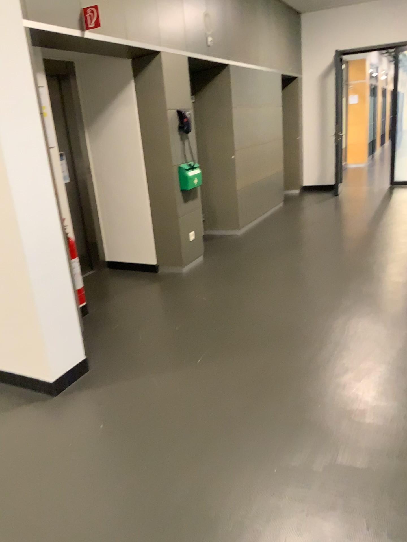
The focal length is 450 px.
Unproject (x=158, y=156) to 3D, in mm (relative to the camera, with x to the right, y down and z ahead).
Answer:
(-423, -1053, 4383)

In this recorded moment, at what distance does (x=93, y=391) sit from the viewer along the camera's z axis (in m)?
2.66

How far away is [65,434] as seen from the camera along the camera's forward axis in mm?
2305

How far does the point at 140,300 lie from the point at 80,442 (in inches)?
74.5

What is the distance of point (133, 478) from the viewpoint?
6.45 feet

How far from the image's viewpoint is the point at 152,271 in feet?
15.6

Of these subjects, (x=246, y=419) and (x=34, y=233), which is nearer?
(x=246, y=419)

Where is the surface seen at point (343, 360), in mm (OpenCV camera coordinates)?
(869, 586, 2787)

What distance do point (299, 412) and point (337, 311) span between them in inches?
54.0

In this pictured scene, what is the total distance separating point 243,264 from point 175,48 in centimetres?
221

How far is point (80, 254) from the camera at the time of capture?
4.91 m

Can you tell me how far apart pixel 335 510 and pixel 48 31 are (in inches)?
121

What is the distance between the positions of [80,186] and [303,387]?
10.6ft

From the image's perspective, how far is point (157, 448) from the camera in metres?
2.14

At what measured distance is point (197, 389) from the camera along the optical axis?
8.52ft

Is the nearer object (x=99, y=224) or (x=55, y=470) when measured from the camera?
(x=55, y=470)

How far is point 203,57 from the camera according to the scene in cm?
459

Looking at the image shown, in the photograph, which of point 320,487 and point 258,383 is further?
point 258,383

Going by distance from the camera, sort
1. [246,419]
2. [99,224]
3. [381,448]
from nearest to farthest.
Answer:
1. [381,448]
2. [246,419]
3. [99,224]

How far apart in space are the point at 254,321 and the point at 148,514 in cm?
185

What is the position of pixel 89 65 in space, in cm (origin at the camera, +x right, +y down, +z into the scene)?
(-107, -188, 426)

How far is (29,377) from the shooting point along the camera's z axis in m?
2.69

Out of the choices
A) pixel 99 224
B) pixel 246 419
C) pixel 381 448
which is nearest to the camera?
pixel 381 448
